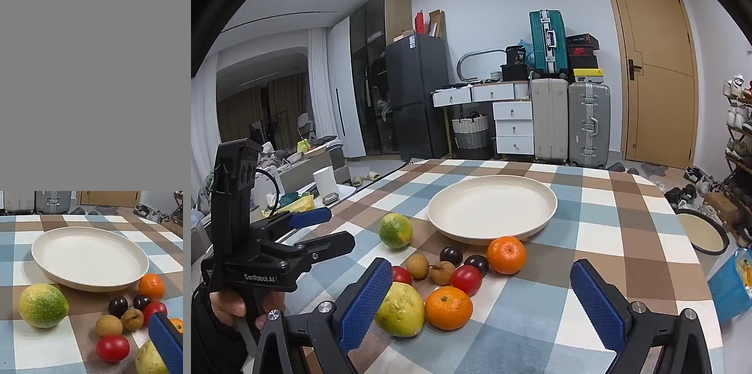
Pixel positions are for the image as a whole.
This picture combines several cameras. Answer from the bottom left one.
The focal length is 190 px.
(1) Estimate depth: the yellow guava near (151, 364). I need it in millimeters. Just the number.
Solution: 148
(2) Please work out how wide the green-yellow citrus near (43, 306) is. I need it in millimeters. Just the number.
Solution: 56
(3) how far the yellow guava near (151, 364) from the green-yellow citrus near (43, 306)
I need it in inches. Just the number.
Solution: 5.1
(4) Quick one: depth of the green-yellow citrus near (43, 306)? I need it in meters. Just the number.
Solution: 0.204
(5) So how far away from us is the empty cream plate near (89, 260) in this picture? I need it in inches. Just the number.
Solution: 14.9
